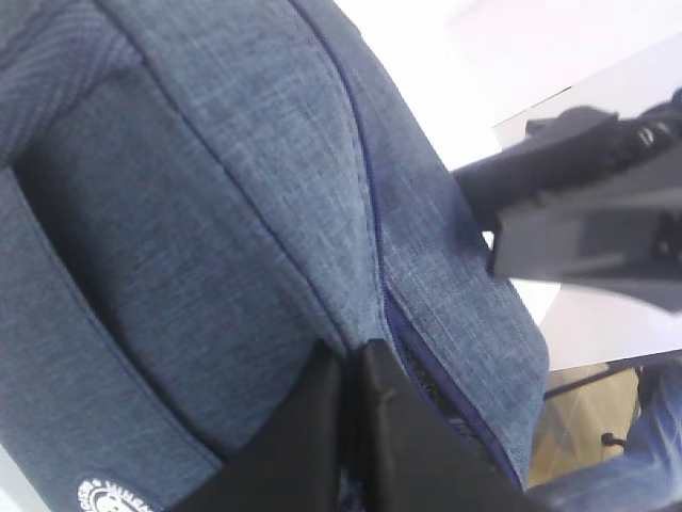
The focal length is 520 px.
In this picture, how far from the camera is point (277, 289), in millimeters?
102 mm
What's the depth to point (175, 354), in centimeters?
11.4 cm
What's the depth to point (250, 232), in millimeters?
98 mm
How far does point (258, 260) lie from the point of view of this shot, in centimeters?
10.0 cm
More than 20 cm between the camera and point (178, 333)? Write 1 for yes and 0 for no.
0
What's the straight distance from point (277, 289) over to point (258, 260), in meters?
0.007 m
